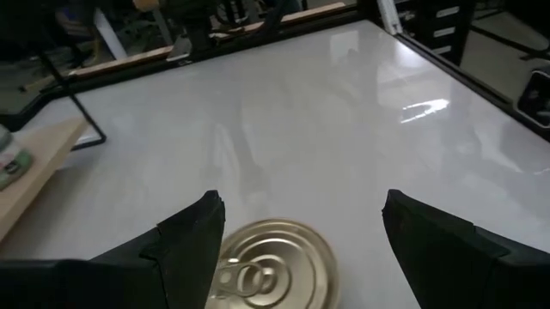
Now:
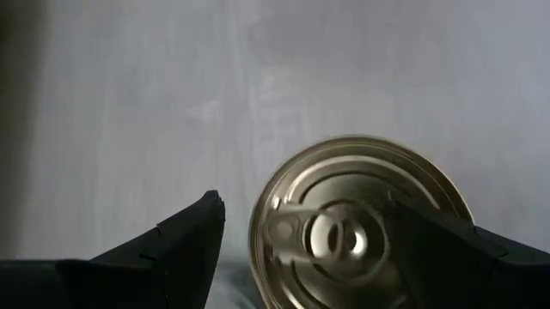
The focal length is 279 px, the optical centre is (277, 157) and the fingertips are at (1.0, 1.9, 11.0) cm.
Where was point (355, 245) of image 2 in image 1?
[269, 283]
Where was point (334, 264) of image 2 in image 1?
[255, 296]
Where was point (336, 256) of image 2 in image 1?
[256, 291]
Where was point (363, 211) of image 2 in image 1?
[276, 263]
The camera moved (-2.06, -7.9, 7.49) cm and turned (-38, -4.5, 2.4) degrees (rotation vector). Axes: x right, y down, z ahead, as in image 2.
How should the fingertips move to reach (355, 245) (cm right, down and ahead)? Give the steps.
In image 1: (269, 283)
Lens distortion: small
With the camera's turn undone = (269, 283) rotated by (38, 4.5, -2.4) degrees = (293, 89)
Parallax in y = 89 − 245 = -156 px
Pixels from centre = 89 − 157 = -68 px
Depth = (focal length × move down − pixels from centre × move ahead) ÷ parallax = (279 × (-7.9) − (-68) × 7.49) ÷ (-156) = (-2204.1 − (-509.32)) ÷ (-156) = -1694.78 ÷ (-156) = 10.9 cm
Right of the camera = (x − centre x) × depth ÷ focal length = (355 − 277) × 10.9 ÷ 279 = 3.0 cm
Down from the camera = (y − centre y) × depth ÷ focal length = (245 − 157) × 10.9 ÷ 279 = 3.4 cm
From the fingertips = (right, down, depth) − fingertips = (3.0, 3.4, 10.9) − (1.0, 1.9, 11.0) = (2.0, 1.5, -0.1) cm
If I closed now, would that point be between the fingertips? maybe
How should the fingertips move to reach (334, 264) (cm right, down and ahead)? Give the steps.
In image 1: (255, 296)
Lens distortion: small
With the camera's turn undone = (255, 296) rotated by (38, 4.5, -2.4) degrees = (280, 100)
Parallax in y = 100 − 264 = -164 px
Pixels from centre = 100 − 157 = -57 px
Depth = (focal length × move down − pixels from centre × move ahead) ÷ parallax = (279 × (-7.9) − (-57) × 7.49) ÷ (-164) = (-2204.1 − (-426.93)) ÷ (-164) = -1777.17 ÷ (-164) = 10.8 cm
Right of the camera = (x − centre x) × depth ÷ focal length = (334 − 277) × 10.8 ÷ 279 = 2.2 cm
Down from the camera = (y − centre y) × depth ÷ focal length = (264 − 157) × 10.8 ÷ 279 = 4.1 cm
From the fingertips = (right, down, depth) − fingertips = (2.2, 4.1, 10.8) − (1.0, 1.9, 11.0) = (1.2, 2.2, -0.2) cm
If I closed now, would that point be between the fingertips? no
